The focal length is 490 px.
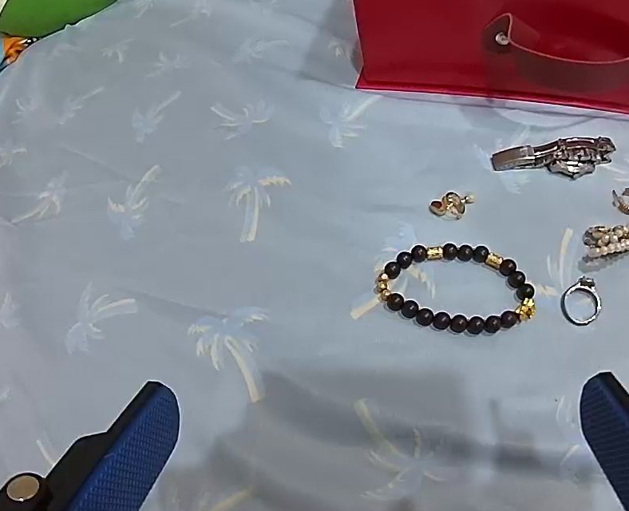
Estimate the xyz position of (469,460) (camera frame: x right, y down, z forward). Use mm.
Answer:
(64, 88, 189)

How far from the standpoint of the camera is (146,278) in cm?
27.5

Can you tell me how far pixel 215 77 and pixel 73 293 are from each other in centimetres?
20.5

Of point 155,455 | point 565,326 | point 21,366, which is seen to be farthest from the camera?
point 21,366

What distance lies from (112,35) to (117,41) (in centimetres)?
2.3

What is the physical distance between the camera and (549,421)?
0.621 feet

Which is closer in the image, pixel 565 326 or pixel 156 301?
pixel 565 326

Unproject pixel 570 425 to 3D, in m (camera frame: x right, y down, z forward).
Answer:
(0.110, 0.077, 0.186)

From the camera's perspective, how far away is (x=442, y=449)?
19.4cm

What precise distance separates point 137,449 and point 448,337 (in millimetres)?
163

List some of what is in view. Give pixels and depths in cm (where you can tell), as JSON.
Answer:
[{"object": "silver ring", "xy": [582, 303]}, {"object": "silver watch", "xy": [555, 156], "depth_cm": 26.1}, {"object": "open red box", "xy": [567, 70], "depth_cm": 24.0}, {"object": "black bead bracelet", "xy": [456, 287]}]

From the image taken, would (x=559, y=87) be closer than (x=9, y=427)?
No

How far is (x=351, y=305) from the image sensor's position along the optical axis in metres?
0.241

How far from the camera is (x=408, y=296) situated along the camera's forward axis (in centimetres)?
23.9

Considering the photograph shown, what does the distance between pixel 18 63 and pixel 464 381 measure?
59.9cm

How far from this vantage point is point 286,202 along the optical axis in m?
0.287

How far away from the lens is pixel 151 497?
204 millimetres

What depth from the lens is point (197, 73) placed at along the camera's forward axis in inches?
15.20
